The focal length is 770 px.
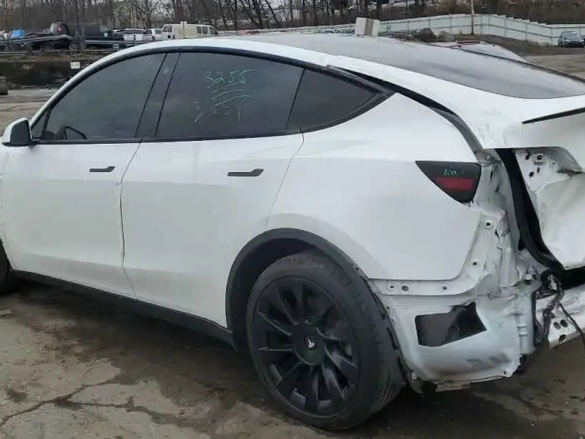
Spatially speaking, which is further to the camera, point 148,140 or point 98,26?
point 98,26

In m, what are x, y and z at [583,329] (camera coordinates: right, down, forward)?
(1.18, 0.45, 3.09)

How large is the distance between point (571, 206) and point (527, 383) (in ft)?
3.87

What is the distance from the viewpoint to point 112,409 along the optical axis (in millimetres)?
3693

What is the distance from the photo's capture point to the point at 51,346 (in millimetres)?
4509

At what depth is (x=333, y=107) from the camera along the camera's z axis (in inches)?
131

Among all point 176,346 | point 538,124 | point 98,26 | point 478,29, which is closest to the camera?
point 538,124

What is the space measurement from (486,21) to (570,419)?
70117 mm

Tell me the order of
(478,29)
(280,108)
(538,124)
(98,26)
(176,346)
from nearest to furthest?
(538,124) → (280,108) → (176,346) → (98,26) → (478,29)

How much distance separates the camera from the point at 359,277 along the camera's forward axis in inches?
119

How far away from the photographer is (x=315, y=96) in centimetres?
338

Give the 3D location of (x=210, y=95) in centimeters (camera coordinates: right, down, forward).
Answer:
(-40, -61, 380)

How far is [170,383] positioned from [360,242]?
151 centimetres

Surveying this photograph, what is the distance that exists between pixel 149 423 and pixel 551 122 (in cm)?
218

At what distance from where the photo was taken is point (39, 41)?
47631 mm

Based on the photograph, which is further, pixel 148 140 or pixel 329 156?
pixel 148 140

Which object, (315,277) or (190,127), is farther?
(190,127)

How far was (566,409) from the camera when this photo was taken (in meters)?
3.52

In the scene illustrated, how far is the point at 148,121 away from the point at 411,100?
156 cm

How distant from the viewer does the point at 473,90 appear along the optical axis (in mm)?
3111

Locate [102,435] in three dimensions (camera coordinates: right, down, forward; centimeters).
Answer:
(-85, 96, 345)

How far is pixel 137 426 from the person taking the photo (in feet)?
11.5

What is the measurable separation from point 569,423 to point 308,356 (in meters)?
1.20
